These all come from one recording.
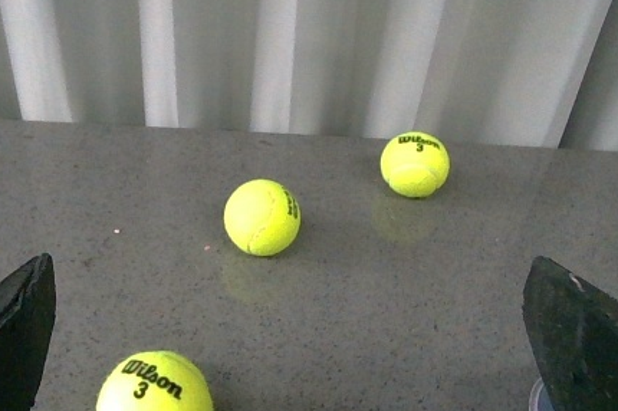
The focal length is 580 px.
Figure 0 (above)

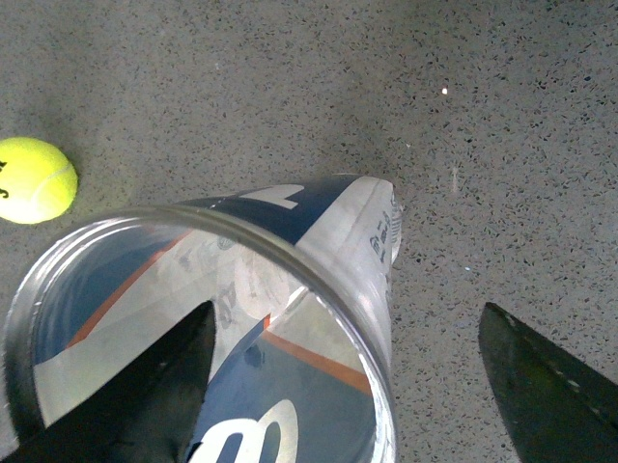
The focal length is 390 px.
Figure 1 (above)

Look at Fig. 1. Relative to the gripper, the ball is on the left.
